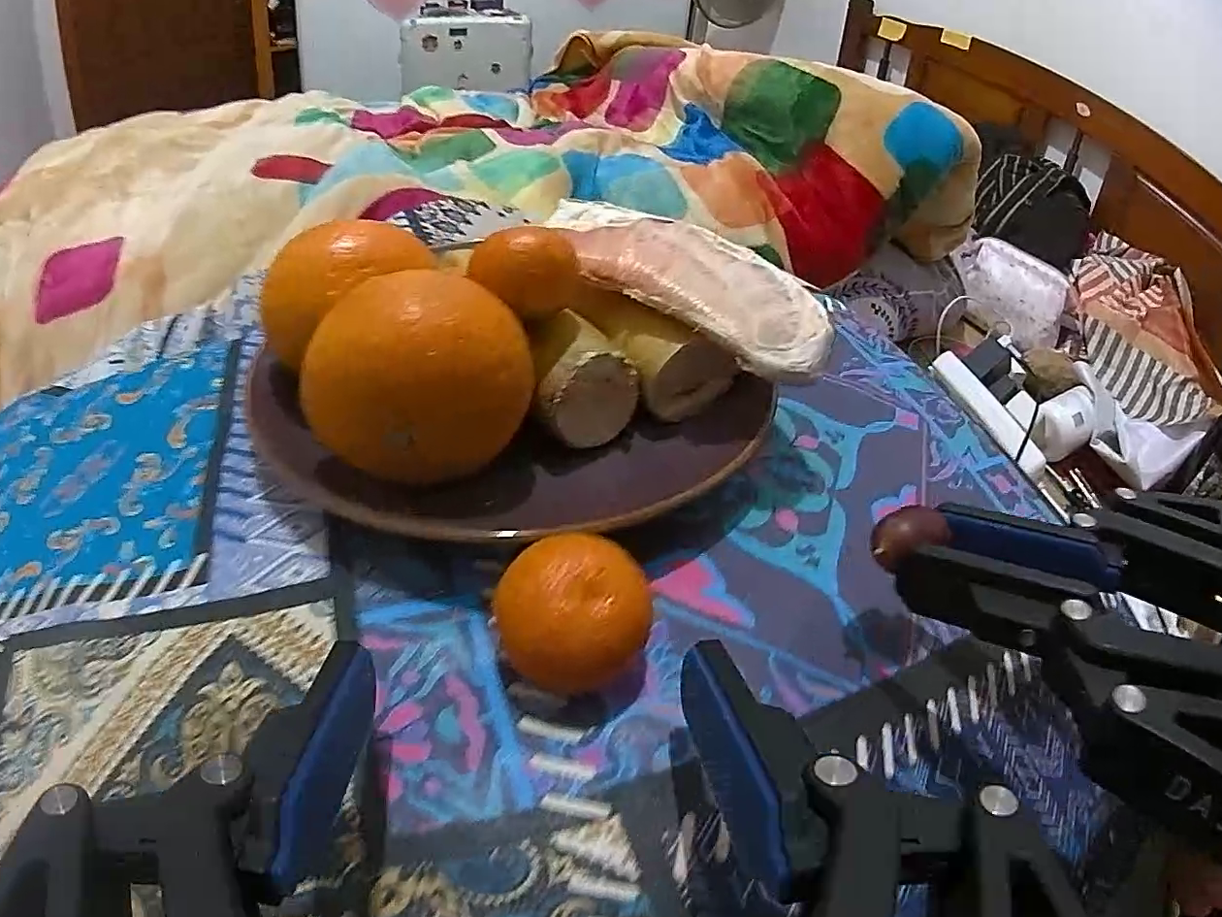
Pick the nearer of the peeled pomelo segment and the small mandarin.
The small mandarin.

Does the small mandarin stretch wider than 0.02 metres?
Yes.

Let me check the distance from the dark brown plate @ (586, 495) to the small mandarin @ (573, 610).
Around 0.054 metres.

